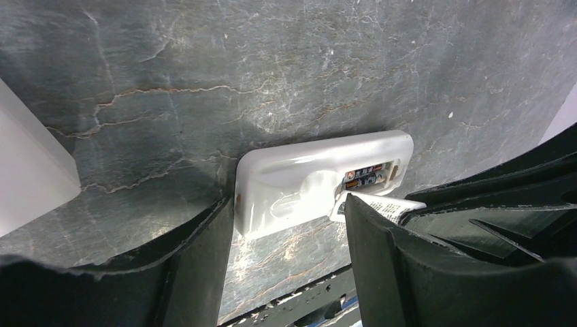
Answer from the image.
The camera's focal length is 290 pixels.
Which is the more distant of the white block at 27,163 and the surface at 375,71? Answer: The surface at 375,71
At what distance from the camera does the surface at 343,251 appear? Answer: Approximately 10.2 in
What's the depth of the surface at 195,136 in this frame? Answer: Approximately 4.8 in
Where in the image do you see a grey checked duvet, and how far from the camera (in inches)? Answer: No grey checked duvet visible
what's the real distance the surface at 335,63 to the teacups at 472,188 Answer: No teacups in view
